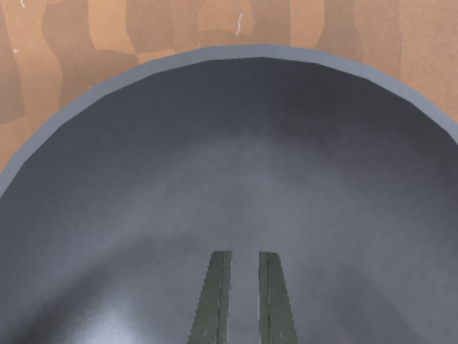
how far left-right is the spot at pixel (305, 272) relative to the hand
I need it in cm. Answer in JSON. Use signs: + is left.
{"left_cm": -2}

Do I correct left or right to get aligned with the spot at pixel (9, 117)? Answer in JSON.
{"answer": "left"}

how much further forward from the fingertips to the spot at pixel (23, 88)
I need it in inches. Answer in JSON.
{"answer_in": 1}

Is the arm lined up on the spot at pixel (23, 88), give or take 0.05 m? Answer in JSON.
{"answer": false}

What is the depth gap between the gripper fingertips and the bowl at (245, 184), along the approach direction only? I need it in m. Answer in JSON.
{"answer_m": 0.02}

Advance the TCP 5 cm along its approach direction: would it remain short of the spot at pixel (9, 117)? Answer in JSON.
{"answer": false}

